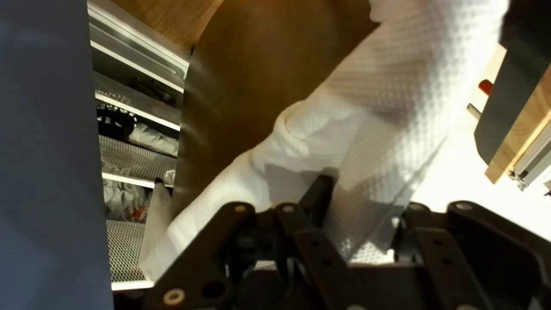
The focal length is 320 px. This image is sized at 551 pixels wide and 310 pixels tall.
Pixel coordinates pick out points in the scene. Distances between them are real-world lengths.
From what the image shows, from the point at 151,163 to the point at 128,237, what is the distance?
0.217 m

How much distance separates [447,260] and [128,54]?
913mm

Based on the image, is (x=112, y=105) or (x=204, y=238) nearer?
(x=204, y=238)

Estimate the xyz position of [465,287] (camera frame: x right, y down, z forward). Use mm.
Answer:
(46, 32, 78)

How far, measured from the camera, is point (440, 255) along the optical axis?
0.090 metres

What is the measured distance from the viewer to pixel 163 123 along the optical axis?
0.743 m

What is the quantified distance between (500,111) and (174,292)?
525mm

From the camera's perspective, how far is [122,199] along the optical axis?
665mm

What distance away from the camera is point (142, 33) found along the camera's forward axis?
91.9 cm

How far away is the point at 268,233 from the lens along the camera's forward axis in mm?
120

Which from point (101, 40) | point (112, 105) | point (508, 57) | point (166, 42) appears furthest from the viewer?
point (166, 42)

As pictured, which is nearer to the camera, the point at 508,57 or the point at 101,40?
the point at 508,57

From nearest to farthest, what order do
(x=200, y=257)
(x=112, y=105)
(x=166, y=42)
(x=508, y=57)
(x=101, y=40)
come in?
(x=200, y=257) → (x=508, y=57) → (x=112, y=105) → (x=101, y=40) → (x=166, y=42)

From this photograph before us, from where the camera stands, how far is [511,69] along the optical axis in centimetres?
40.0

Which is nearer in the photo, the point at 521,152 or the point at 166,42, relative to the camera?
the point at 521,152

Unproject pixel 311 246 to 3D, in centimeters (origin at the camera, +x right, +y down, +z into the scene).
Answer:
(1.0, 2.7, 9.5)

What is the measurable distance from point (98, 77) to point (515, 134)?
782mm

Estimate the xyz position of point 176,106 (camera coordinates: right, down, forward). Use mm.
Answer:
(-307, -153, 956)

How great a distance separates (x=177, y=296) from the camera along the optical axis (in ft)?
0.275

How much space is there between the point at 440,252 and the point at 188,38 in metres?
1.099

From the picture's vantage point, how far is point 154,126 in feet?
2.486

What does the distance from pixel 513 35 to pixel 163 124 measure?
0.684m

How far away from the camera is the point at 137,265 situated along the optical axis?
49.3 centimetres
